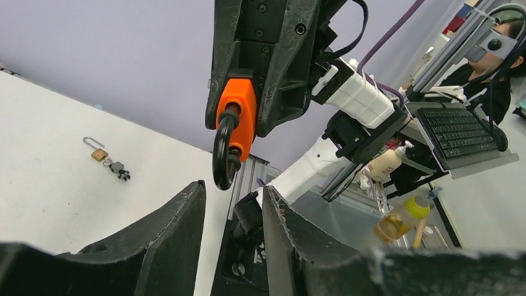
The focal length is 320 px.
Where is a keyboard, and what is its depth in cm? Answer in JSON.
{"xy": [463, 142], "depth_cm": 72.1}
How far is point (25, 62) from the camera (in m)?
0.870
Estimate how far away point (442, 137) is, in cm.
68.0
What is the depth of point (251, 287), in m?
0.676
